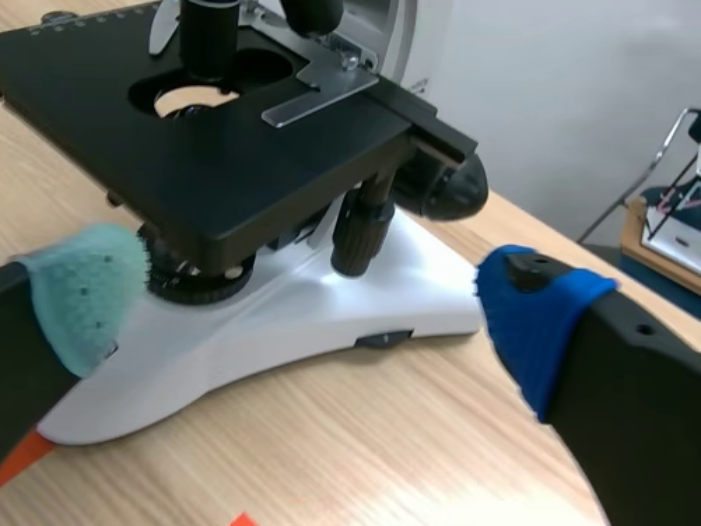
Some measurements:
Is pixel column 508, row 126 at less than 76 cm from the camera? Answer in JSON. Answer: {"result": false}
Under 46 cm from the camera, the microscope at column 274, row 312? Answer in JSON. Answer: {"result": true}
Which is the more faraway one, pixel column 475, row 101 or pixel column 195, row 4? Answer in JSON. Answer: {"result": "pixel column 475, row 101"}
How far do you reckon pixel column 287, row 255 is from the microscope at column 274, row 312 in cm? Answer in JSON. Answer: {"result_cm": 3.6}
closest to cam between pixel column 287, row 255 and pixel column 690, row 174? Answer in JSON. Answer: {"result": "pixel column 287, row 255"}
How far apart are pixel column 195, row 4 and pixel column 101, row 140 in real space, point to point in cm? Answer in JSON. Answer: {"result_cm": 5.8}
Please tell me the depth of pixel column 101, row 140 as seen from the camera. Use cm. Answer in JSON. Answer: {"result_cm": 18.4}
